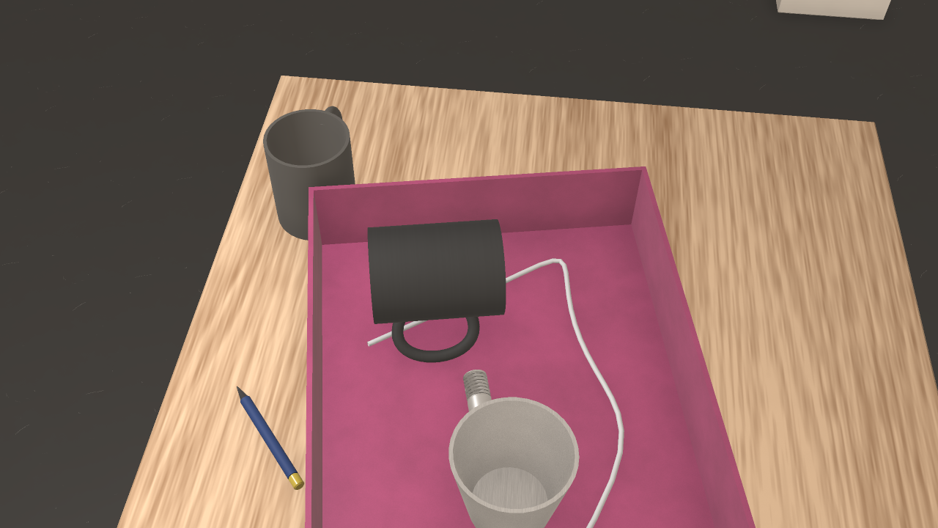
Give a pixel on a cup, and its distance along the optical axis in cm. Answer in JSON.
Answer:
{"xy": [513, 463], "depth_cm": 75.8}

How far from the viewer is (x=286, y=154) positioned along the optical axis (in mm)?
919

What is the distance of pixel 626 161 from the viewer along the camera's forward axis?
3.257ft

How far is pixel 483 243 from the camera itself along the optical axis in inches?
31.01

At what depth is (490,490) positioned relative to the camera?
749mm

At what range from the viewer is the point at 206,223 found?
68.70 inches

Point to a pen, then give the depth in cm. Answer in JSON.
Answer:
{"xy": [270, 441], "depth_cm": 77.3}

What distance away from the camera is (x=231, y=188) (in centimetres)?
180.2

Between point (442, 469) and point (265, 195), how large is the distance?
0.346m

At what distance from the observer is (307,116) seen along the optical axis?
0.900 metres

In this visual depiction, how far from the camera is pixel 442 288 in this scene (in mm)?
783

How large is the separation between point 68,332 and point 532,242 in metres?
0.982

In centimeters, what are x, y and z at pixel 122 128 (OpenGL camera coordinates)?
(-67.1, 26.1, -190.2)

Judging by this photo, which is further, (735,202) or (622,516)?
(735,202)

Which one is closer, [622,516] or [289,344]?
[622,516]

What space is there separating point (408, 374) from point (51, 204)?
1.197m

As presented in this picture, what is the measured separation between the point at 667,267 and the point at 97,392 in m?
1.033

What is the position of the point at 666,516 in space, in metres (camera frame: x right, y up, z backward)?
(0.149, -0.190, -0.741)

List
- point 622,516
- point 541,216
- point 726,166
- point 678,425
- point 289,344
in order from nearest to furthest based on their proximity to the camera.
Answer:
point 622,516
point 678,425
point 289,344
point 541,216
point 726,166
